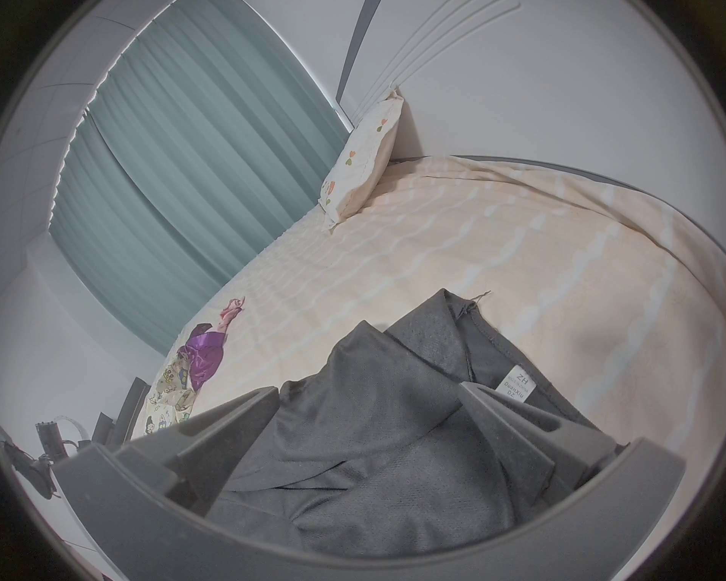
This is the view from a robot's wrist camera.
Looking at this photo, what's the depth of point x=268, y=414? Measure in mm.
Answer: Maybe 75 mm.
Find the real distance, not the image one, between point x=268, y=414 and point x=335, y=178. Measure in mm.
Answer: Looks like 647 mm.
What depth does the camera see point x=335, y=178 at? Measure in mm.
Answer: Its depth is about 572 mm.
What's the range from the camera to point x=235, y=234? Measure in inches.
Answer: I'd estimate 54.5 in.
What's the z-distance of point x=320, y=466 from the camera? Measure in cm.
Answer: 13.2 cm from the camera.
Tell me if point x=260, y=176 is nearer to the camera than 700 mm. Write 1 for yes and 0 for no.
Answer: 0
